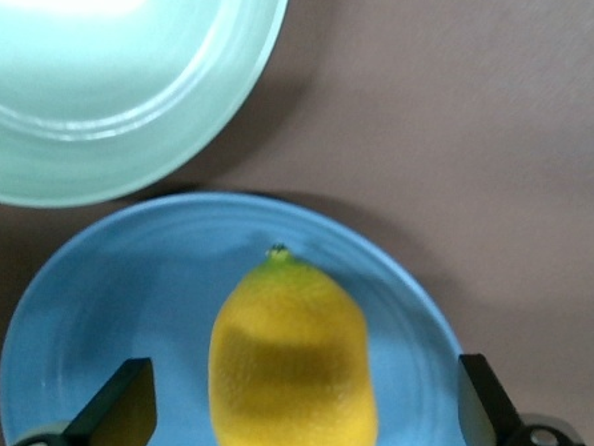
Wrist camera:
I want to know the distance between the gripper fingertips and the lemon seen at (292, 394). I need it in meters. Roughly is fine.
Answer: Close to 0.01 meters.
